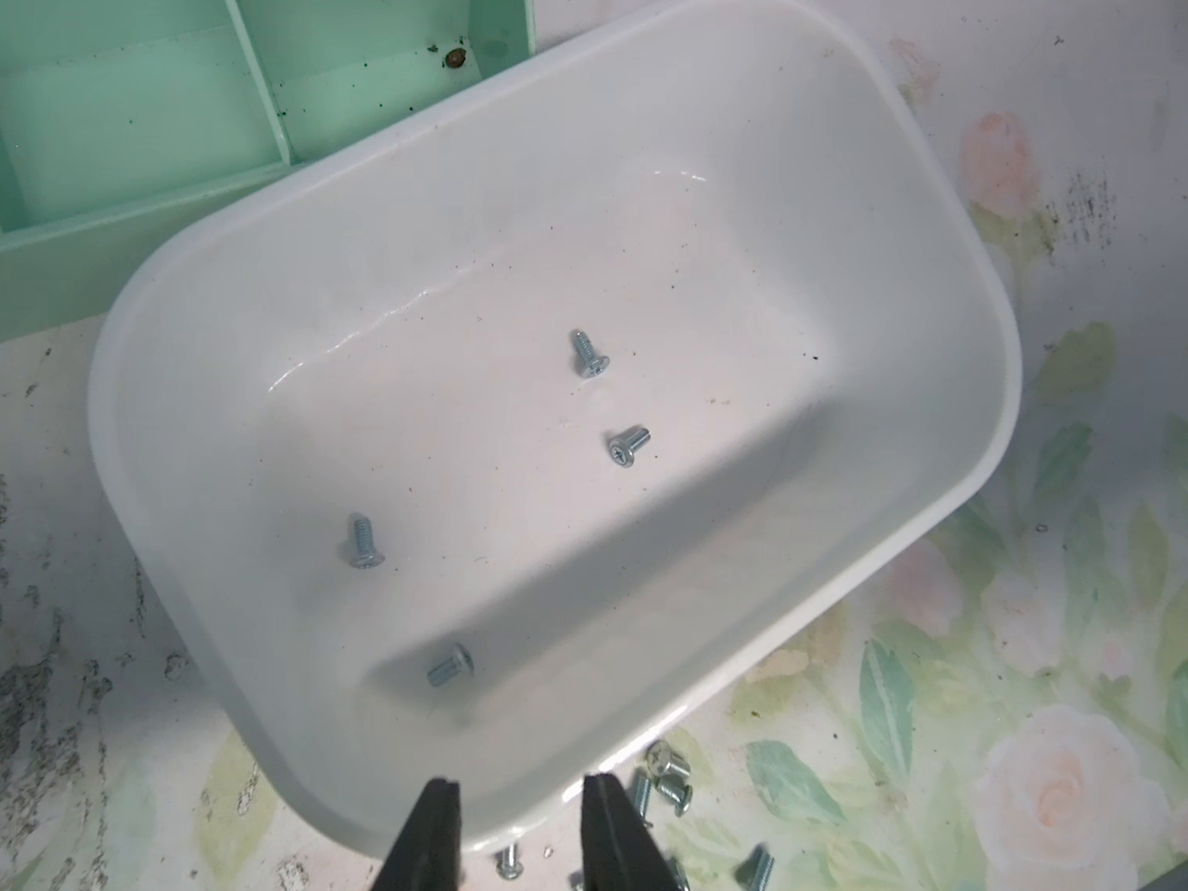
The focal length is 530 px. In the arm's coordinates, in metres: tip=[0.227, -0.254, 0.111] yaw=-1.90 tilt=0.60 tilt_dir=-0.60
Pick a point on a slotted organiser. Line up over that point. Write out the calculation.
Slotted organiser: pixel (16, 127)
Spot straight below the gripper: (477, 655)
Error right in the picture ≈ -0.143 m
Error up in the picture ≈ 0.159 m
Picture right, in the arm's axes = (cos(yaw), sin(yaw)) = (cos(-1.90), sin(-1.90)) = (-0.323, -0.946)
Picture up, in the arm's axes = (-sin(yaw), cos(yaw)) = (0.946, -0.323)
Move = error right × picture right + error up × picture up = -0.143 × (-0.323, -0.946) + 0.159 × (0.946, -0.323) = (0.197, 0.084) m
Goal = tip + move = (0.227, -0.254) + (0.197, 0.084) = (0.424, -0.170) m
Length of the move = √(0.197² + 0.084²) = 0.214 m
Lined up already (within 0.02 m)? 0.214 ≥ 0.02, so no
